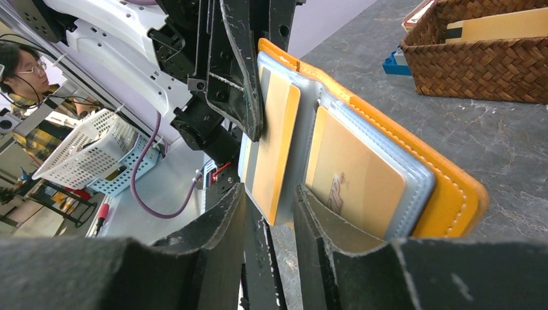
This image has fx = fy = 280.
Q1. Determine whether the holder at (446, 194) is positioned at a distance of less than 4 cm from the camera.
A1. Nope

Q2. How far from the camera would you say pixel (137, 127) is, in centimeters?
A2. 82.1 cm

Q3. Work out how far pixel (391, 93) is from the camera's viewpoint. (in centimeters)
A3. 42.2 cm

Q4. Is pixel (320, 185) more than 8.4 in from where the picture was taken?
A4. Nope

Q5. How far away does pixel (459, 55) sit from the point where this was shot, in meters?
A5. 0.298 m

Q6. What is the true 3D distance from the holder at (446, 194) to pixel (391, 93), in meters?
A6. 0.379 m

